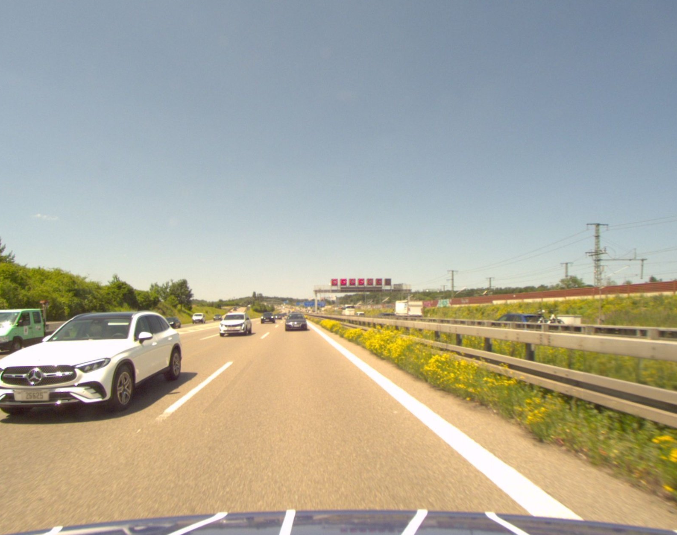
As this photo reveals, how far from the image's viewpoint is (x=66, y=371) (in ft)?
16.8

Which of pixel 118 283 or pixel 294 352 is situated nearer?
pixel 294 352

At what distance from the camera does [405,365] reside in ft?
30.3

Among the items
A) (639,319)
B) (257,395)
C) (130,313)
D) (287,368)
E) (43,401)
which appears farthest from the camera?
(130,313)

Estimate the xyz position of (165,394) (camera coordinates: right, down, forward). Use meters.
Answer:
(-3.67, 2.64, 7.51)

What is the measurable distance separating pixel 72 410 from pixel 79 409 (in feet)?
0.27

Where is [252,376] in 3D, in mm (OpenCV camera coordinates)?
(-2312, 2847, 9697)

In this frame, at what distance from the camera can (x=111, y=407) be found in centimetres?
529

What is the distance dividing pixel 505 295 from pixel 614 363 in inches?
2821

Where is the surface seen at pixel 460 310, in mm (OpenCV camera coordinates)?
(23504, 9083, 80950)

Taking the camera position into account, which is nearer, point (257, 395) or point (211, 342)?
point (257, 395)

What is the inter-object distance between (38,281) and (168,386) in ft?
115

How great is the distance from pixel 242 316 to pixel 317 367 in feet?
56.1

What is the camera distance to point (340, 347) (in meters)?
16.9

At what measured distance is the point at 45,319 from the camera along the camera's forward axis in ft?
60.4

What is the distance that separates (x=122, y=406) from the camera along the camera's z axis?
5642 mm

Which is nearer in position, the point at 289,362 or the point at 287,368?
the point at 287,368

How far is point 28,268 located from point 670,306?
197 feet

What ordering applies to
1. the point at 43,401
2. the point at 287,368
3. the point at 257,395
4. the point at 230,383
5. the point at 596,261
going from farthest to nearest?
the point at 596,261
the point at 287,368
the point at 230,383
the point at 257,395
the point at 43,401

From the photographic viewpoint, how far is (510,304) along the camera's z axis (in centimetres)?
6565

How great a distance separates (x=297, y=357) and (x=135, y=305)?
199 feet

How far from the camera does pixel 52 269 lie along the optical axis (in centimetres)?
3823

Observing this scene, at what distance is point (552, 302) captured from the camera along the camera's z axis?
54.7 m
